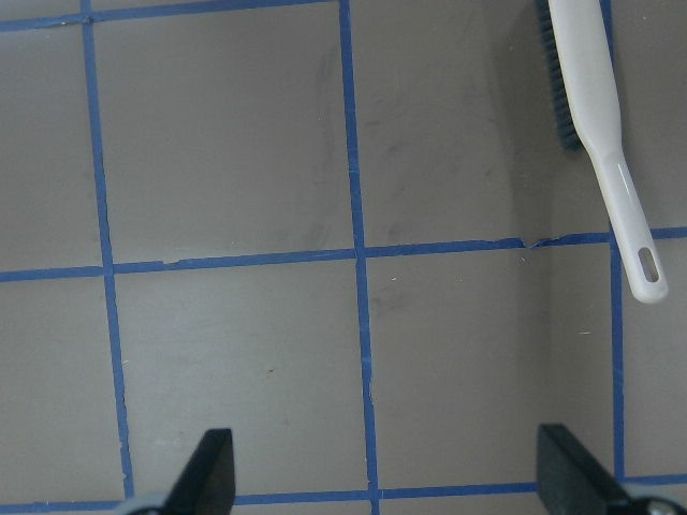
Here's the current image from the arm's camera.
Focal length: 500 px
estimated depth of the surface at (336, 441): 49.0 centimeters
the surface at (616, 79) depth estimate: 45.4 centimeters
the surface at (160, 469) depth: 49.9 centimeters
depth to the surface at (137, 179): 47.7 centimeters
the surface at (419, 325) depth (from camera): 47.9 centimeters
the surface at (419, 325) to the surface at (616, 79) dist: 29.1 centimeters
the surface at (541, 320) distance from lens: 47.4 centimeters
